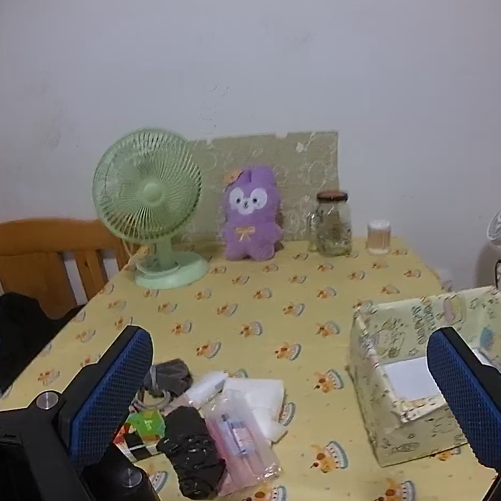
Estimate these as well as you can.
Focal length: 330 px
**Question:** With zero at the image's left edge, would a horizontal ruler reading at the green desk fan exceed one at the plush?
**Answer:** no

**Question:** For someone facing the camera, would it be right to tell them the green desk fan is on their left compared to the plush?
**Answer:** no

